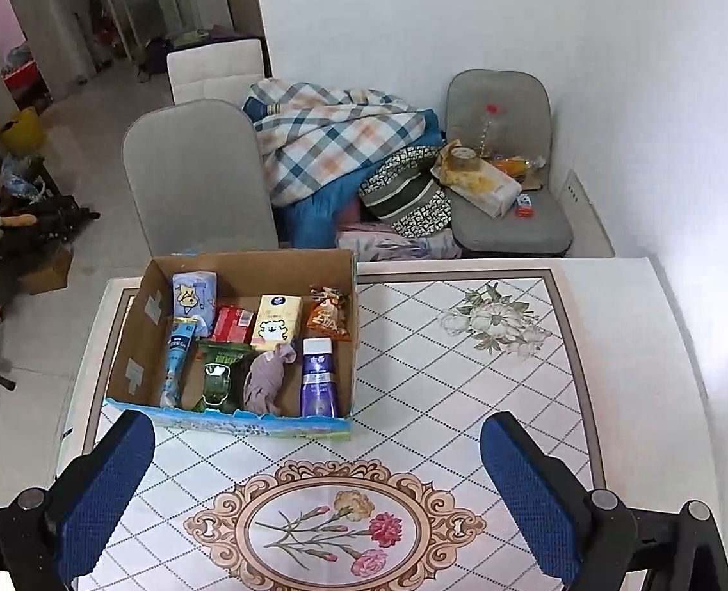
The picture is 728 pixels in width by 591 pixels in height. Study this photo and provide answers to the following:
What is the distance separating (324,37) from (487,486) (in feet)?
3.996

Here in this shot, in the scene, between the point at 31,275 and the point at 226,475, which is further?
the point at 31,275

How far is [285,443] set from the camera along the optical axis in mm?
516

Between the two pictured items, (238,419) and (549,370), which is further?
(549,370)

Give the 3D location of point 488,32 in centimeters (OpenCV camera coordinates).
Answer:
(41.4, -80.7, 98.5)

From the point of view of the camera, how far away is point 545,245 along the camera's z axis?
3.714ft

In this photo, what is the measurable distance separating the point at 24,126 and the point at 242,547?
145.78 inches

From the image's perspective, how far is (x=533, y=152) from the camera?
122.2cm

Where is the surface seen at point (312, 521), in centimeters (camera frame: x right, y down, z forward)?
(-6.1, 29.7, 45.5)

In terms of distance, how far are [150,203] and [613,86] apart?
132.2 cm

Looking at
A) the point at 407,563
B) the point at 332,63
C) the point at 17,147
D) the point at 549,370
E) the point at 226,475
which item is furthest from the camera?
the point at 17,147

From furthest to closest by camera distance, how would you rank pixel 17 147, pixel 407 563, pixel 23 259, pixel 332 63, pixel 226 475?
1. pixel 17 147
2. pixel 23 259
3. pixel 332 63
4. pixel 226 475
5. pixel 407 563

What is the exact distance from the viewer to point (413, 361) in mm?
591

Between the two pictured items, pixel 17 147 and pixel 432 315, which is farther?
pixel 17 147

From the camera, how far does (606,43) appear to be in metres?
0.769

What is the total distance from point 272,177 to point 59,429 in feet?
4.227

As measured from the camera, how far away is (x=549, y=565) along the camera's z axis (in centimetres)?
7.0

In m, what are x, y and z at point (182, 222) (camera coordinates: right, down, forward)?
(-0.509, -0.211, 1.019)

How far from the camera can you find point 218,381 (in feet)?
1.670

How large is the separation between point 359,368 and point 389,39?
1006 millimetres

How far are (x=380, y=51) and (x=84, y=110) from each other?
3300 millimetres

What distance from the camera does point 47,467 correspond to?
106.3 cm

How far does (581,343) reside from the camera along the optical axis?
60.5 centimetres
